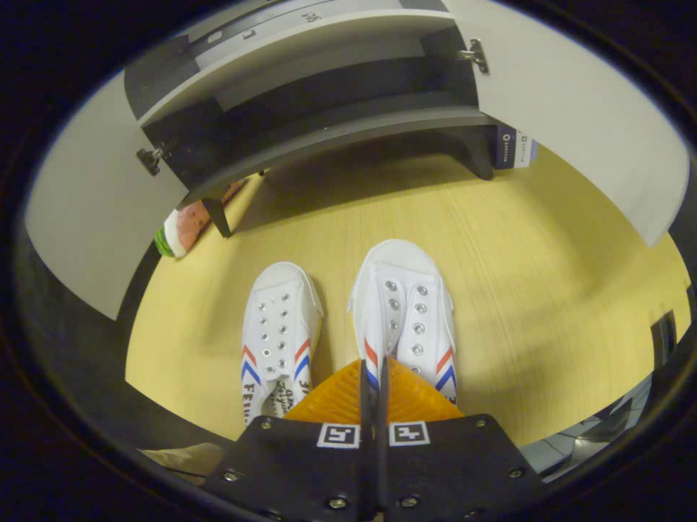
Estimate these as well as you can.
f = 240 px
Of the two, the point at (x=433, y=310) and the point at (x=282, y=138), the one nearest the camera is the point at (x=433, y=310).
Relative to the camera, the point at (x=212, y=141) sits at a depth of 308 millimeters.
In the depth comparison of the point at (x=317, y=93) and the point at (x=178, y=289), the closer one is the point at (x=317, y=93).
